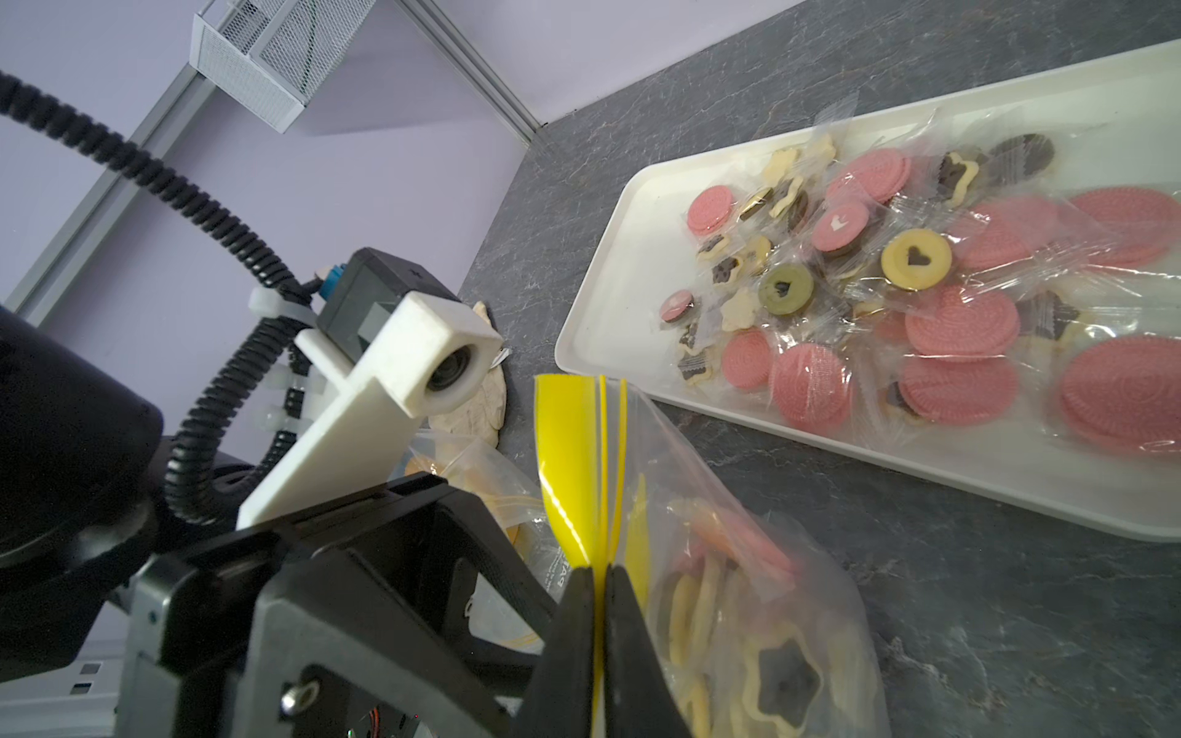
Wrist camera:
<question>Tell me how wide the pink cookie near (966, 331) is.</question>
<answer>about 3.0 cm</answer>
